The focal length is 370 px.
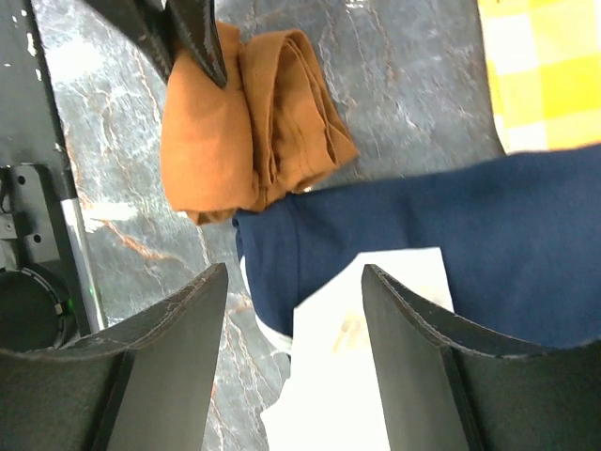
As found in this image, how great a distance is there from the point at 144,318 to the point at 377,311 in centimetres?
7.2

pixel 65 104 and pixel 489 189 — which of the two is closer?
pixel 489 189

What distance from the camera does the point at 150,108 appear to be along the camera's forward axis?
8.79 inches

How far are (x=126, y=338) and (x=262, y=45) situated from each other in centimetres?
15.6

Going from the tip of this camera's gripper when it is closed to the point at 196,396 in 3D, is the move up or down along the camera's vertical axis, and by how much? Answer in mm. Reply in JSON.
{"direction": "down", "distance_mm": 29}

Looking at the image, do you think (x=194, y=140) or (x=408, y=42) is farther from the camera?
(x=408, y=42)

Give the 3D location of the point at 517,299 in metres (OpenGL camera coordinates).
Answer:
(0.101, -0.034, -0.168)

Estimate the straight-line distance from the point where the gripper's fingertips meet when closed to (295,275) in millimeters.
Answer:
50

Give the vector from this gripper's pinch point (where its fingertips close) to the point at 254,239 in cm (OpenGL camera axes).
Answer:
(-2.2, 1.4, -4.7)

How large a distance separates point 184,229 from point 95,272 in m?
0.08

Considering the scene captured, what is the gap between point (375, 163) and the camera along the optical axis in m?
0.20

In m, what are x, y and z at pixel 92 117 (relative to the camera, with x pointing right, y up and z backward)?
(-0.131, 0.069, -0.232)

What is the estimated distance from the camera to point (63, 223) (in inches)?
10.05

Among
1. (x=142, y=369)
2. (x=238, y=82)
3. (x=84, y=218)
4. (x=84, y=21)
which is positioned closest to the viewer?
(x=142, y=369)

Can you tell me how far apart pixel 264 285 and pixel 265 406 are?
0.11 metres

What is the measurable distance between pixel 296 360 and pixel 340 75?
6.11 inches

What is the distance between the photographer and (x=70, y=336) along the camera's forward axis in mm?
259

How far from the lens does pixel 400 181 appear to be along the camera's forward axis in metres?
0.20

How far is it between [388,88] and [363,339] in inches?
5.15

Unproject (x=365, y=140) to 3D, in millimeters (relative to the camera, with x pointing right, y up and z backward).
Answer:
(37, 47, -202)

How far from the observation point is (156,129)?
22.5cm

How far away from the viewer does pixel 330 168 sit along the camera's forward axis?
18.0 centimetres

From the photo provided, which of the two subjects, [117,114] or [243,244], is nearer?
[243,244]

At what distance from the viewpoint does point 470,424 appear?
0.06m

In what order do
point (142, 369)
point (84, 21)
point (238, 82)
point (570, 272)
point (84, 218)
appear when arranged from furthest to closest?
point (84, 218) > point (84, 21) > point (238, 82) > point (570, 272) > point (142, 369)

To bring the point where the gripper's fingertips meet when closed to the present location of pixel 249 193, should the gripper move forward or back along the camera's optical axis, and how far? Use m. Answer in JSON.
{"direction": "forward", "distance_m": 0.034}

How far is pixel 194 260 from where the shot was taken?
0.24 m
